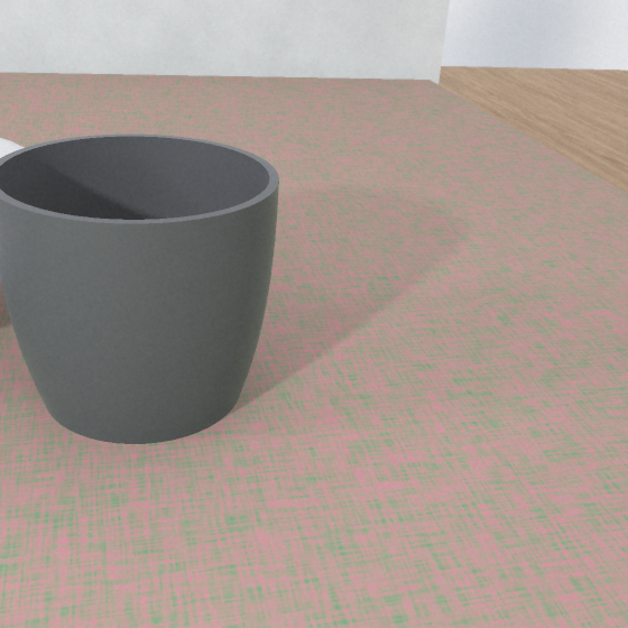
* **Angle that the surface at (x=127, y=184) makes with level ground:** 88°
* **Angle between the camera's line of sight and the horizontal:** 27°
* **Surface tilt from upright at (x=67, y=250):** 0°
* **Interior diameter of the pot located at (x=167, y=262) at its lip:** 0.093 m
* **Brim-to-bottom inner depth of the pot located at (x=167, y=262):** 0.086 m
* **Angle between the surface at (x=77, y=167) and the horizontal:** 89°
